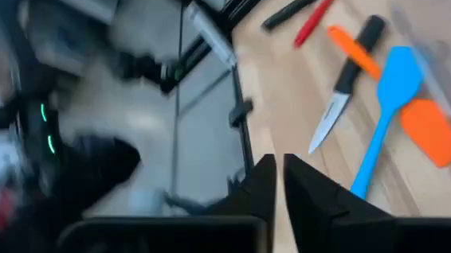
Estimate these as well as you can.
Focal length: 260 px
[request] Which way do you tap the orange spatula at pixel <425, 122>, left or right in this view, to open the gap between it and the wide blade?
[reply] right
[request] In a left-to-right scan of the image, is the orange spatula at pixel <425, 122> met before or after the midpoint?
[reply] after
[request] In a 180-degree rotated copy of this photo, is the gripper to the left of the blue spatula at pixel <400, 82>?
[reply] no
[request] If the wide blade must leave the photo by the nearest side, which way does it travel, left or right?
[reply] right
